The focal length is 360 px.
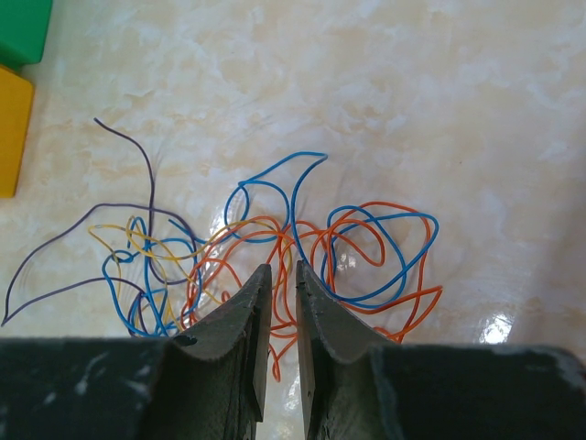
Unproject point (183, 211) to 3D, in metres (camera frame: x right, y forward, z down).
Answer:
(-0.077, 0.251, -0.008)

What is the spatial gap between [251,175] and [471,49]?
0.503 ft

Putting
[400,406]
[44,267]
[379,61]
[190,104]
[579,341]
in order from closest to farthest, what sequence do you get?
[400,406] → [579,341] → [379,61] → [190,104] → [44,267]

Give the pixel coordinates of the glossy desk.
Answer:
(439, 82)

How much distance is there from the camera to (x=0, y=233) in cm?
30.0

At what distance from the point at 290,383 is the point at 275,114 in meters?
0.17

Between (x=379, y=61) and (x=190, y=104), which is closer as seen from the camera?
(x=379, y=61)

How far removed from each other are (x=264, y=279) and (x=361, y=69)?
0.17 meters

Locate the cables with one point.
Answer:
[275,229]

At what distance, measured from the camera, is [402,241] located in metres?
0.21

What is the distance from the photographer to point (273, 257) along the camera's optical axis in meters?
0.23

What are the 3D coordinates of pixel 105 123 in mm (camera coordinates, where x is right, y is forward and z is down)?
(-148, 282, -79)

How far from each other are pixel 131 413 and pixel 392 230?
0.19m

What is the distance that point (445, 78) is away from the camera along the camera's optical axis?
8.31 inches

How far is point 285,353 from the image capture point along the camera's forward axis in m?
0.22

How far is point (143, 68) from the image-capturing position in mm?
278

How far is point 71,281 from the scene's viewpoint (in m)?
0.27

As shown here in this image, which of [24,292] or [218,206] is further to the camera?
[24,292]

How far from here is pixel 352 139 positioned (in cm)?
22.3
